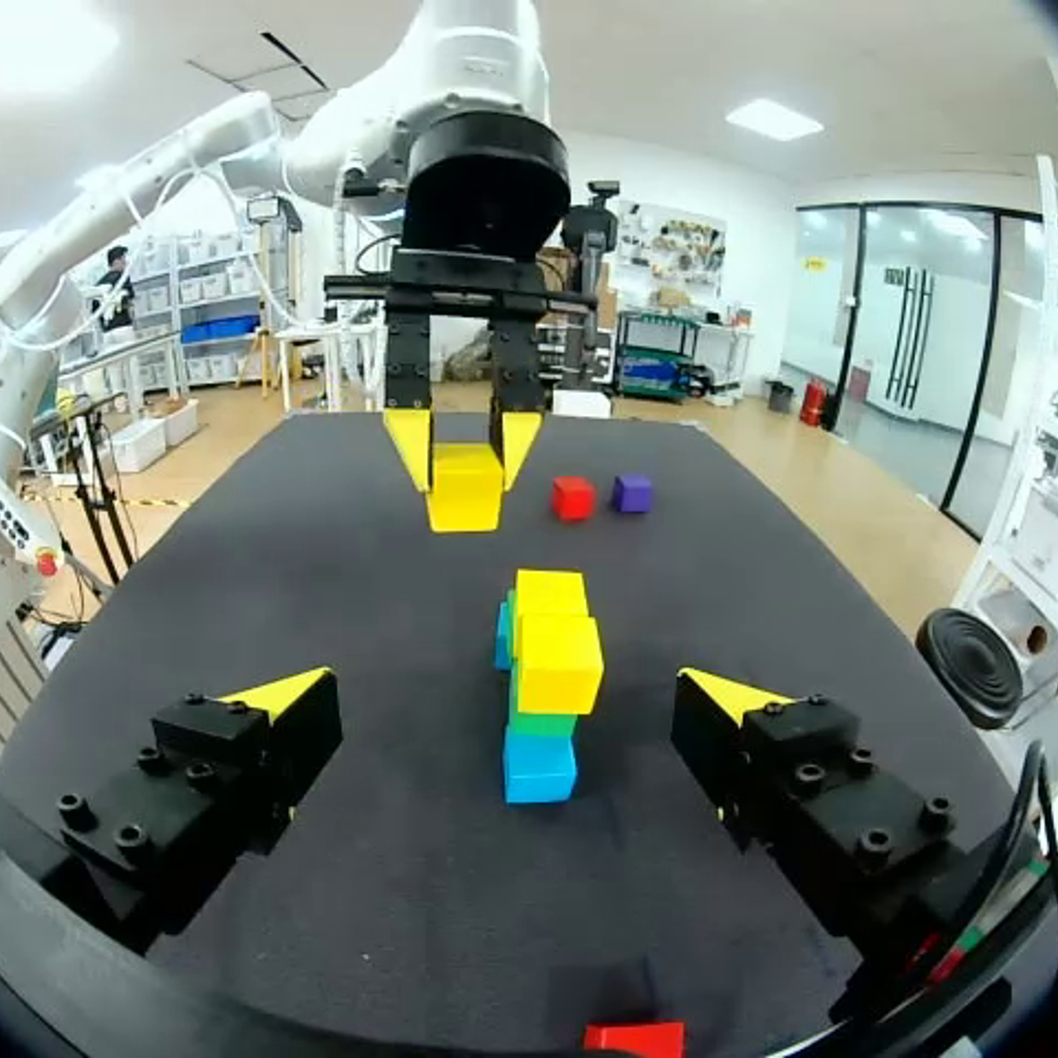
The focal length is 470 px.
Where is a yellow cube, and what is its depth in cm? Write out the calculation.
Position in the image: (560, 662)
Edges: (519, 662), (602, 665)
Apparent size = √((602 - 519)² + (665 - 662)²) = 83 px
Physical size ≈ 3.1 cm
Depth = focal length × physical size / apparent size = 470 × 3.1 / 83 = 17.6 cm
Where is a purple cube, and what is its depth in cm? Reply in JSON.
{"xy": [633, 486], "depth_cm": 45.1}
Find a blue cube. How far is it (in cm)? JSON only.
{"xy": [541, 765], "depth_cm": 18.4}
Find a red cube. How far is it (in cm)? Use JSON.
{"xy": [576, 497], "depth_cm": 43.5}
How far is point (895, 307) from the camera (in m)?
2.722
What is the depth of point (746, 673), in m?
0.273
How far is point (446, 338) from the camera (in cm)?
400.4
